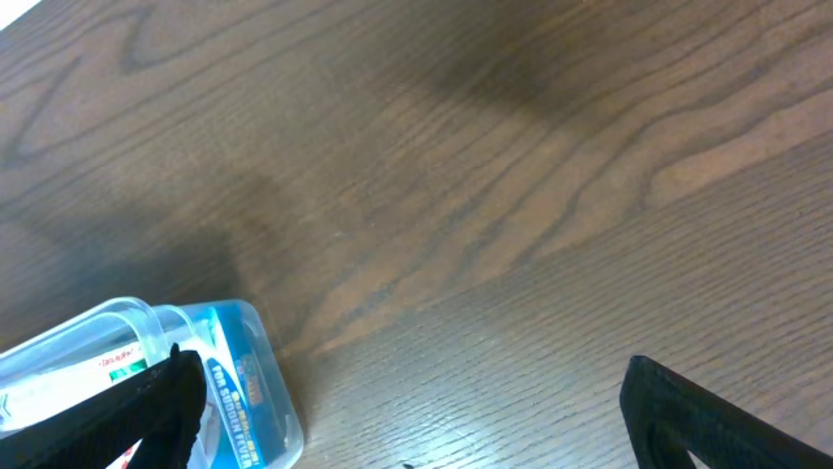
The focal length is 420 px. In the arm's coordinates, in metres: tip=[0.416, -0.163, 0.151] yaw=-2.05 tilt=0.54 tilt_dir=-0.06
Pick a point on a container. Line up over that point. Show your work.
Container: at (65, 365)
Where the gripper would land: (477, 308)
Error right in the picture ~ -0.209 m
Error up in the picture ~ -0.029 m
Picture right, in the arm's axes = (cos(yaw), sin(yaw)) = (cos(-2.05), sin(-2.05)) = (-0.461, -0.887)
Picture up, in the arm's axes = (-sin(yaw), cos(yaw)) = (0.887, -0.461)
Move = error right * picture right + error up * picture up = -0.209 * (-0.461, -0.887) + (-0.029) * (0.887, -0.461) = (0.071, 0.199) m
Goal = tip + move = (0.416, -0.163) + (0.071, 0.199) = (0.487, 0.036) m
Length of the move = sqrt(0.071**2 + 0.199**2) = 0.211 m
Lined up before moving (within 0.02 m)? 0.211 >= 0.02, so no
